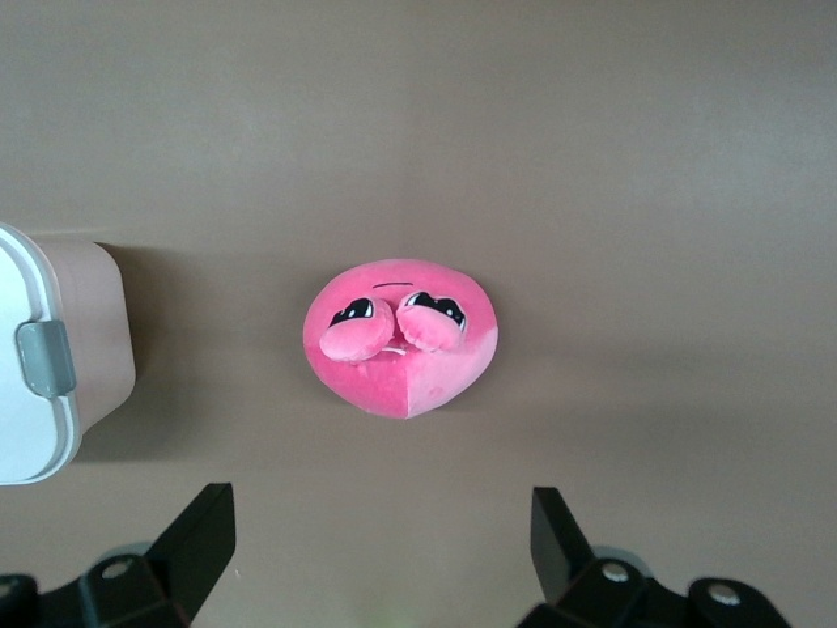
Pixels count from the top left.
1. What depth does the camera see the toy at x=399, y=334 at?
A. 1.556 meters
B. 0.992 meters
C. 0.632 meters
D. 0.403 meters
D
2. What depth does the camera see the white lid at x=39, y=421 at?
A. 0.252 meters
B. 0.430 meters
B
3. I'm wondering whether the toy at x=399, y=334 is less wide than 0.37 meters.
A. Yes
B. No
A
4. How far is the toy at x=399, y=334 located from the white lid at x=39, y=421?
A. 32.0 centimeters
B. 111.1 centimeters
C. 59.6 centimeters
A
